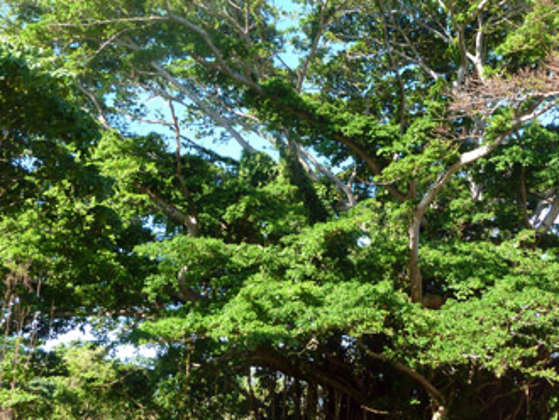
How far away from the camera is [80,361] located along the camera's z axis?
613 inches

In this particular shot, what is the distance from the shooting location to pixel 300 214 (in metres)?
11.6

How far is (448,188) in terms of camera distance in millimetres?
12847

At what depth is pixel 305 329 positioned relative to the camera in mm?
9070

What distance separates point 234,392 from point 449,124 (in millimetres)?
6431

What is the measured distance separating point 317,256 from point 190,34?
17.2 feet

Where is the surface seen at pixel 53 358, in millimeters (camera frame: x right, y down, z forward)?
(-4447, 2919, 12446)

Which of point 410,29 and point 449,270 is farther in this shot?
point 410,29

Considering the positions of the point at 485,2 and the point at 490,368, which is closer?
the point at 490,368

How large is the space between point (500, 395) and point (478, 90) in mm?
5568

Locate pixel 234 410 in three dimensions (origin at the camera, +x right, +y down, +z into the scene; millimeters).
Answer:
(-870, 3887, 12198)

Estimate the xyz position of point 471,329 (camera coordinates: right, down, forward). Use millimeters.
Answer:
(2784, 1735, 9195)

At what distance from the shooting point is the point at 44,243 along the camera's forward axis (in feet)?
33.2

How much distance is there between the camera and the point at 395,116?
549 inches

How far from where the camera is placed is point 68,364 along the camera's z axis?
13.4 meters

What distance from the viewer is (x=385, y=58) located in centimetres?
1374

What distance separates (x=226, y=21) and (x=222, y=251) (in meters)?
5.20

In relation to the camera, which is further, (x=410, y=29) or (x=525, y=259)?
(x=410, y=29)

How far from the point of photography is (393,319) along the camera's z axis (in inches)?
411

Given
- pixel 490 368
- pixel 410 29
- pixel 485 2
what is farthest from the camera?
pixel 410 29

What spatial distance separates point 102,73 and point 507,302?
870 centimetres

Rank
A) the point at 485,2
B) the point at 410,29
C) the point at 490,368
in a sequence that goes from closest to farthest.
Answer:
1. the point at 490,368
2. the point at 485,2
3. the point at 410,29

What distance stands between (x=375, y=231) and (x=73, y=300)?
5.75 metres
